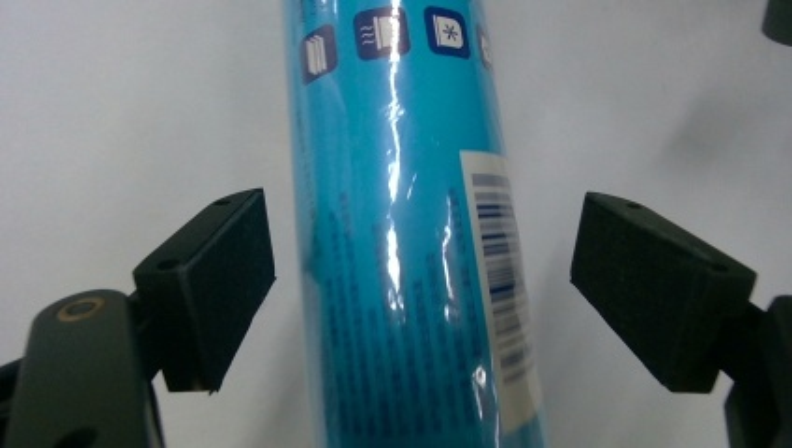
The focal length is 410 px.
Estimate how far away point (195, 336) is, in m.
0.070
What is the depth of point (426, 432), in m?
0.079
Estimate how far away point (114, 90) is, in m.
0.149
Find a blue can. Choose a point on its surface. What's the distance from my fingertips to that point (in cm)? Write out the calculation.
Where the fingertips would meet: at (414, 206), depth ≈ 10.8 cm
Blue can: at (417, 297), depth ≈ 8.2 cm
Forward = object depth − fingertip depth = 8.2 − 10.8 = -2.6 cm
Right of the fingertips ≈ 0.0 cm
Down from the fingertips ≈ 2.0 cm
Distance = √(forward² + right² + down²) = √((-2.6)² + 0.0² + 2.0²) = 3.3 cm
